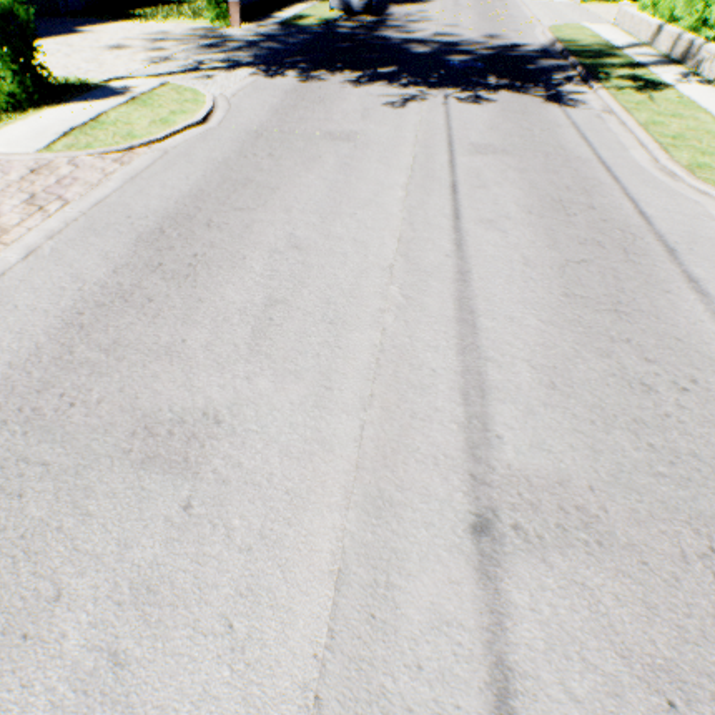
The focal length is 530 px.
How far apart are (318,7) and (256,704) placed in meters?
30.2

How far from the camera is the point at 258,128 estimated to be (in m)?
10.4

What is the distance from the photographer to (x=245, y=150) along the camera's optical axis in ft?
30.6

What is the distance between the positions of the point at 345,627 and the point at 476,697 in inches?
30.2

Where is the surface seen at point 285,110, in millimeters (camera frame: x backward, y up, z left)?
(-11463, 5544, 1637)

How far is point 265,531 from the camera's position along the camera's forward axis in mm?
3641

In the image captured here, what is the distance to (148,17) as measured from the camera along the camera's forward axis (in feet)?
69.4

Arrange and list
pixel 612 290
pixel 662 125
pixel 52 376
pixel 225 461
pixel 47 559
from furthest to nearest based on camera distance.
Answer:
pixel 662 125
pixel 612 290
pixel 52 376
pixel 225 461
pixel 47 559

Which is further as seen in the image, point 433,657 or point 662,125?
point 662,125

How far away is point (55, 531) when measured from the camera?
3.48 meters

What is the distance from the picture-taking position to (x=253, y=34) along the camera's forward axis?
1910 centimetres

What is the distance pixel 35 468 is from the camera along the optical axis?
3838mm

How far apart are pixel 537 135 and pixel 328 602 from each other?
10.5 meters

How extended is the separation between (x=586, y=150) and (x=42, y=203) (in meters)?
9.60

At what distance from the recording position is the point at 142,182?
7968 millimetres

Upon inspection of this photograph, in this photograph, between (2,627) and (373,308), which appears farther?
(373,308)

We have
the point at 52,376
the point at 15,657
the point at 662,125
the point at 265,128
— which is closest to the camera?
the point at 15,657

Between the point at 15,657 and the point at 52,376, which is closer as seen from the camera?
the point at 15,657

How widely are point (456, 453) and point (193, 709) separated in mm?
2447

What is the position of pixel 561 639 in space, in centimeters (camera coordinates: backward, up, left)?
(-330, -161, -116)

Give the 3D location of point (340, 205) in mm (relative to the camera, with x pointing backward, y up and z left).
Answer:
(-7739, 2270, 278)

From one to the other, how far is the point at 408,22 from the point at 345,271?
2224cm

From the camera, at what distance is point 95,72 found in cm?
1359
